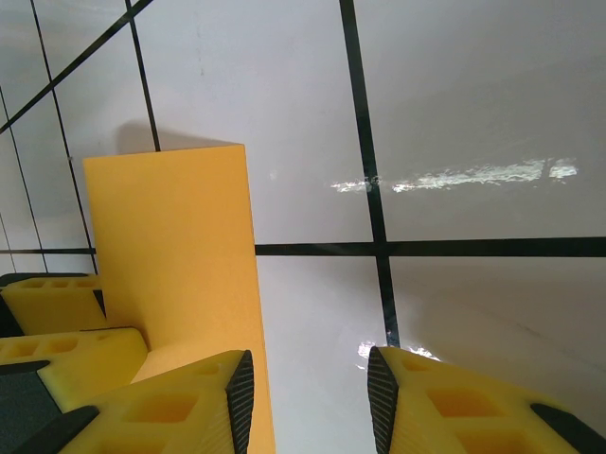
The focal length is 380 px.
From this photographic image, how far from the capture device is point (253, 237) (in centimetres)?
13.4

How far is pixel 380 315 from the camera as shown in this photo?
106 mm

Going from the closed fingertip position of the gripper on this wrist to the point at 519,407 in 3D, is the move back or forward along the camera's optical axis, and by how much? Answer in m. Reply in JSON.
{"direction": "back", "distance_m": 0.032}

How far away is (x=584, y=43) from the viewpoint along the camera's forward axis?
0.218 feet

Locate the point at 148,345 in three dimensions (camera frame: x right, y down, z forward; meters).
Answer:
(-0.069, 0.051, 0.166)

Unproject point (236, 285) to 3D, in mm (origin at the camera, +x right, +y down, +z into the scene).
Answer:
(-25, 21, 142)

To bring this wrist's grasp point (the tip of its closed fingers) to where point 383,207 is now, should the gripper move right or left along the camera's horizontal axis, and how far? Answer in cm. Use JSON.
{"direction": "right", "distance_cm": 1.9}

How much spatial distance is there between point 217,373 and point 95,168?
0.416 ft

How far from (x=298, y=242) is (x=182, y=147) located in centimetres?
6.6

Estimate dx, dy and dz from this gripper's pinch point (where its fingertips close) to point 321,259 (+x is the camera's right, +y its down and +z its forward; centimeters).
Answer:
(0.4, -2.6, 2.2)

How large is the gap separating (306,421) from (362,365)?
39mm

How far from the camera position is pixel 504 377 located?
87mm

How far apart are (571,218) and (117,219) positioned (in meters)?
0.160

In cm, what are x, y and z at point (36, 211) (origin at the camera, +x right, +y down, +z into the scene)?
(-20.3, -1.5, 28.3)

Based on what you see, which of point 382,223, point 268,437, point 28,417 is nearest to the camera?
point 382,223

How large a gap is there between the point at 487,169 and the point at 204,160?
0.097 meters

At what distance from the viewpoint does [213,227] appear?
14.2 cm

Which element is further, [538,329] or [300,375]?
[300,375]

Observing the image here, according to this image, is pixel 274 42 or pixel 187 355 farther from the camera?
pixel 187 355

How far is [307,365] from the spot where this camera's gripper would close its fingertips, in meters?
0.037

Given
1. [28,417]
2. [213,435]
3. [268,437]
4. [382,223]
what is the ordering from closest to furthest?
[213,435] < [382,223] < [28,417] < [268,437]

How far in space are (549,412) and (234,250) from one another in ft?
0.346

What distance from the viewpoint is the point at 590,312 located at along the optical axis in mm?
74

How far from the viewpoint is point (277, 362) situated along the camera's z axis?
13.8cm

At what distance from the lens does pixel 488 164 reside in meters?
0.080

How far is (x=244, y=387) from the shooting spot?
89 millimetres

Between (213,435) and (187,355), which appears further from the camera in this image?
(187,355)
